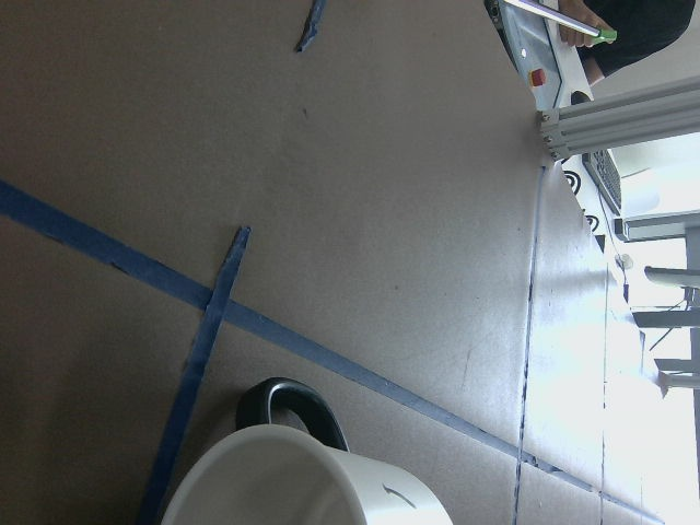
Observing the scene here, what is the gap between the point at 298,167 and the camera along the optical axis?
0.27m

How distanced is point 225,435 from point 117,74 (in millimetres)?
153

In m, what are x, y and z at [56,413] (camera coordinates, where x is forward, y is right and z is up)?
(0.167, -0.097, -0.049)

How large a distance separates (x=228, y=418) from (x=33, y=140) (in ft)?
0.43

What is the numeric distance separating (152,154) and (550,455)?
1.816ft

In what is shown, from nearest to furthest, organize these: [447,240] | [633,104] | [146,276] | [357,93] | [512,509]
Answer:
[146,276] < [357,93] < [447,240] < [512,509] < [633,104]

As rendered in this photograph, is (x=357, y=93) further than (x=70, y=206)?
Yes

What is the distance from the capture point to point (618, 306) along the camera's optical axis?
97.1 cm

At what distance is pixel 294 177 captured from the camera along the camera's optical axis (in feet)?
0.88

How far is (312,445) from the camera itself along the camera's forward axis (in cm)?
17.2

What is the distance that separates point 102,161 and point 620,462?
97.8 cm

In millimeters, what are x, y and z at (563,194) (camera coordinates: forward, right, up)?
(703, 296, 98)

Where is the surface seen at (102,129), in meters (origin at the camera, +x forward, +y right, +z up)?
(0.187, -0.091, 0.050)

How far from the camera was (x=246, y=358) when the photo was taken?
23.4 centimetres

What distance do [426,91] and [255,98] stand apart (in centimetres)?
18.8

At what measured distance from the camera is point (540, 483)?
54.6 cm

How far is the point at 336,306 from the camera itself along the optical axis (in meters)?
0.29

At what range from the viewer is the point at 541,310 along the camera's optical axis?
0.59m

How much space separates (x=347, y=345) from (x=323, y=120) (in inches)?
5.11

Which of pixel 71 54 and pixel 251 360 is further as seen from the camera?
pixel 251 360

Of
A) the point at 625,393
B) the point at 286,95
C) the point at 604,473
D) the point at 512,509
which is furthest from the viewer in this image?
the point at 625,393

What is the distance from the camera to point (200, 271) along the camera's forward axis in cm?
21.7
